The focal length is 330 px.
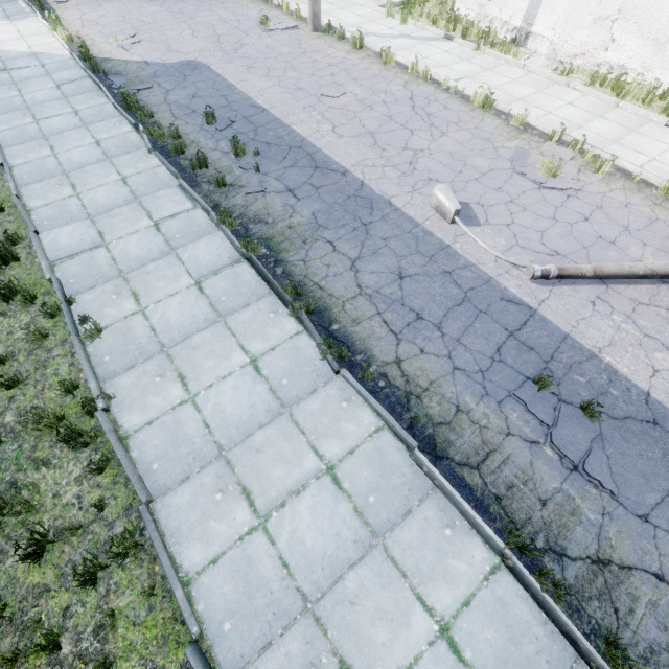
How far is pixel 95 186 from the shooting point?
7590 millimetres

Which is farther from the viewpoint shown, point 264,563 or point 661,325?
point 661,325

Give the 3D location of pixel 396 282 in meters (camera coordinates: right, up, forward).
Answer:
(1.14, 0.95, 6.13)

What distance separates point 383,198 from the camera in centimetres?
748

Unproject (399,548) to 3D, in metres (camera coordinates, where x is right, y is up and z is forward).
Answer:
(0.76, -2.50, 3.91)

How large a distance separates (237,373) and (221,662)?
3225 mm

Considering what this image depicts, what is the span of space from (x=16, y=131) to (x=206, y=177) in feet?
18.9

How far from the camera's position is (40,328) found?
17.1 feet

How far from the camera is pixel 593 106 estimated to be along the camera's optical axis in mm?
10008

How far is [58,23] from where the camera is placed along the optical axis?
40.8 feet

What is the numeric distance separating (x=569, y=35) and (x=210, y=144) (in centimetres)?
1270

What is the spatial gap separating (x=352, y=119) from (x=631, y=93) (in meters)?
8.45

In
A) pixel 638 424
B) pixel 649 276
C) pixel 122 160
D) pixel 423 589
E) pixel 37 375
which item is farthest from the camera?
pixel 122 160

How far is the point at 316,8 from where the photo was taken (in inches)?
494

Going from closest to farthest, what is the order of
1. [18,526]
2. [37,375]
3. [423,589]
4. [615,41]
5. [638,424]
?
[423,589], [18,526], [638,424], [37,375], [615,41]

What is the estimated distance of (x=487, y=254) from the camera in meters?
6.55

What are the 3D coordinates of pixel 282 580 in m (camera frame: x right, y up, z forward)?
(-0.58, -2.74, 3.73)

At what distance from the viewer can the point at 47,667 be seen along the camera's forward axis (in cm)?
333

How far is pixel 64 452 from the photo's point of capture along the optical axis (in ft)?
14.6

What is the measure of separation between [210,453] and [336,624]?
7.93 ft

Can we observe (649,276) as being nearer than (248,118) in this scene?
Yes

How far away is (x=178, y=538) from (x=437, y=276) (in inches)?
221

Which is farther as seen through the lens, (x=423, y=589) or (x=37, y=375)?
(x=37, y=375)
